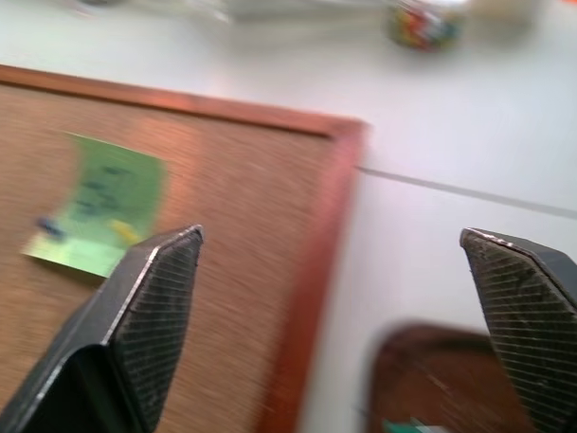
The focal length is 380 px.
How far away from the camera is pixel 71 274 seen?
18.1 centimetres

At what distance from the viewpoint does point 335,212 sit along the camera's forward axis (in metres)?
0.202

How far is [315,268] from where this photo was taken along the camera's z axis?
0.181m

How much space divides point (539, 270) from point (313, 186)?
5.89 inches

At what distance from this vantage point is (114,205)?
0.681ft

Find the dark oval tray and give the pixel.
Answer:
(450,381)

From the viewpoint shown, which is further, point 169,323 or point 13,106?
point 13,106

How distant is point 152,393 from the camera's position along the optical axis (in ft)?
0.223

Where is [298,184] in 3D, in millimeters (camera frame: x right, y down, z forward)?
(6, -19, 215)

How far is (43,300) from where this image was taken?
0.570 feet

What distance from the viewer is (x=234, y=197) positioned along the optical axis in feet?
0.687

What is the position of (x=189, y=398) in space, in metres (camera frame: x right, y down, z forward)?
(-0.040, 0.074, 0.149)

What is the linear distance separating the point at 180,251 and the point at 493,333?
76 millimetres

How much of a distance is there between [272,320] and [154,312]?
102 mm

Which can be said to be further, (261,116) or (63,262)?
(261,116)

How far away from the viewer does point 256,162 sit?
226mm

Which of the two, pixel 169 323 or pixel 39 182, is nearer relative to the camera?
pixel 169 323

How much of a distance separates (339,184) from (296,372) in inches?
4.18
